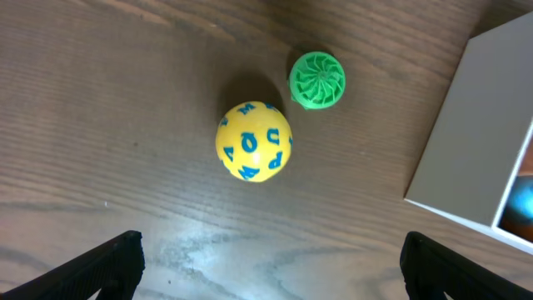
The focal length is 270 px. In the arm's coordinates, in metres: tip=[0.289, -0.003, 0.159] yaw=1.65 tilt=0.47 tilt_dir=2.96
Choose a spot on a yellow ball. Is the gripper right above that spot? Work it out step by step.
Yellow ball: at (254, 134)
Spot straight below the gripper: (244, 185)
Offset right in the image ≈ 0.004 m
Offset up in the image ≈ 0.046 m
Image right, in the arm's axes = (cos(yaw), sin(yaw)) = (cos(1.65), sin(1.65)) = (-0.079, 0.997)
Image up, in the arm's axes = (-sin(yaw), cos(yaw)) = (-0.997, -0.079)
Move = offset right · image right + offset up · image up = 0.004 · (-0.079, 0.997) + 0.046 · (-0.997, -0.079) = (-0.046, 0.000) m
New position = tip + move = (0.289, -0.003) + (-0.046, 0.000) = (0.243, -0.003) m
Length of the move = √((-0.046)² + 0.000²) = 0.046 m
Lined up (within 0.02 m)? 0.046 ≥ 0.02, so no
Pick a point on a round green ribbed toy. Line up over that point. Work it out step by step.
Round green ribbed toy: at (317, 77)
Spot straight below the gripper: (244, 185)
Offset right in the image ≈ 0.062 m
Offset up in the image ≈ 0.098 m
Image right, in the arm's axes = (cos(yaw), sin(yaw)) = (cos(1.65), sin(1.65)) = (-0.079, 0.997)
Image up, in the arm's axes = (-sin(yaw), cos(yaw)) = (-0.997, -0.079)
Move = offset right · image right + offset up · image up = 0.062 · (-0.079, 0.997) + 0.098 · (-0.997, -0.079) = (-0.103, 0.054) m
New position = tip + move = (0.289, -0.003) + (-0.103, 0.054) = (0.186, 0.051) m
Length of the move = √((-0.103)² + 0.054²) = 0.116 m
Lined up to begin with (within 0.02 m)? 0.116 ≥ 0.02, so no
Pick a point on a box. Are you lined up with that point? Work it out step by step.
Box: at (475, 152)
Spot straight below the gripper: (244, 185)
Offset right in the image ≈ 0.183 m
Offset up in the image ≈ 0.034 m
Image right, in the arm's axes = (cos(yaw), sin(yaw)) = (cos(1.65), sin(1.65)) = (-0.079, 0.997)
Image up, in the arm's axes = (-sin(yaw), cos(yaw)) = (-0.997, -0.079)
Move = offset right · image right + offset up · image up = 0.183 · (-0.079, 0.997) + 0.034 · (-0.997, -0.079) = (-0.048, 0.180) m
New position = tip + move = (0.289, -0.003) + (-0.048, 0.180) = (0.241, 0.177) m
Length of the move = √((-0.048)² + 0.180²) = 0.186 m
Lined up (within 0.02 m)? 0.186 ≥ 0.02, so no
